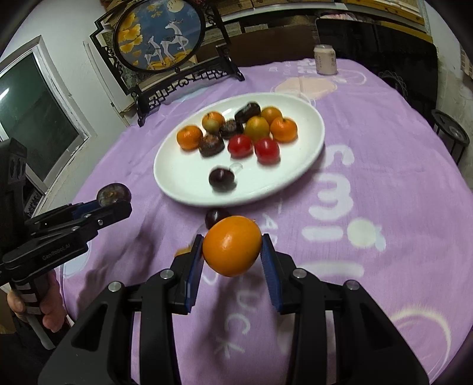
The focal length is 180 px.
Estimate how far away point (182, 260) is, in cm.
8.8
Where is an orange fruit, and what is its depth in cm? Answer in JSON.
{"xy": [232, 249], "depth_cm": 9.7}
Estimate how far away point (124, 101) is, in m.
1.22
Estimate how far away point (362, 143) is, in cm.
20.0
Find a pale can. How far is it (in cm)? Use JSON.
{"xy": [325, 59], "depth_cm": 34.9}
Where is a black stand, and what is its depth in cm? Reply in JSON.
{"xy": [165, 44], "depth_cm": 40.7}
